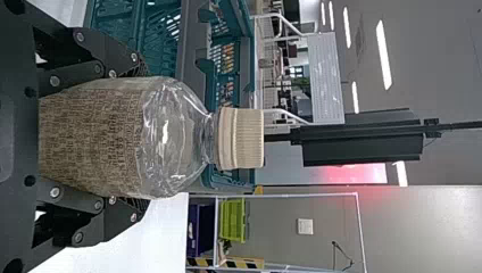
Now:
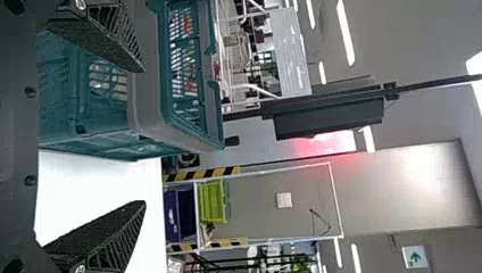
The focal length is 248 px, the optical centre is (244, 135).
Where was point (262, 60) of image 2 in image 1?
[293, 74]
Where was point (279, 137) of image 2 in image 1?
[306, 163]
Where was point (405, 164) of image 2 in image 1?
[441, 204]
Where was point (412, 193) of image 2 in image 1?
[448, 238]
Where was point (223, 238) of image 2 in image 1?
[239, 257]
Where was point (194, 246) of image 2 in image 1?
[210, 261]
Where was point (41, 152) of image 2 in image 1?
hidden
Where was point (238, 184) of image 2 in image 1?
[259, 205]
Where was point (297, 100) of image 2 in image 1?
[329, 129]
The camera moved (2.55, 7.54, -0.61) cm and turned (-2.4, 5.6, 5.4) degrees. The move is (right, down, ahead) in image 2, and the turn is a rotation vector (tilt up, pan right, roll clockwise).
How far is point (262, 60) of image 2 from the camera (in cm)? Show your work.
In image 1: (293, 74)
Lens distortion: small
With the camera's turn undone = (293, 74) rotated by (2.4, -5.6, -5.4) degrees = (262, 61)
Parallax in y = 61 - 60 = 1 px, too small to triangulate
Estimated depth ≈ 964.0 cm
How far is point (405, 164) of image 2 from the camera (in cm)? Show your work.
In image 1: (441, 204)
Lens distortion: small
With the camera's turn undone = (441, 204) rotated by (2.4, -5.6, -5.4) degrees = (407, 172)
Parallax in y = 172 - 164 = 8 px, too small to triangulate
Estimated depth ≈ 212.1 cm
